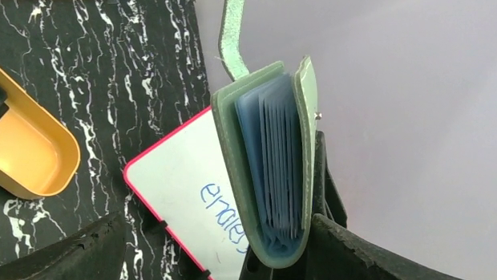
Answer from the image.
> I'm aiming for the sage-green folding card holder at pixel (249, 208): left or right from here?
Should be right.
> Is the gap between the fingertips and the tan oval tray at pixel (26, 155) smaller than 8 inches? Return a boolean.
False
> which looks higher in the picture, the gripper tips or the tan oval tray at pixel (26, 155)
In the picture, the tan oval tray at pixel (26, 155) appears higher than the gripper tips.
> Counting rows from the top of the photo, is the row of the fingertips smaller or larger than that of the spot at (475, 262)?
The row number is smaller for the fingertips.
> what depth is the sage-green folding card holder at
The sage-green folding card holder sits about 5.4 inches away.
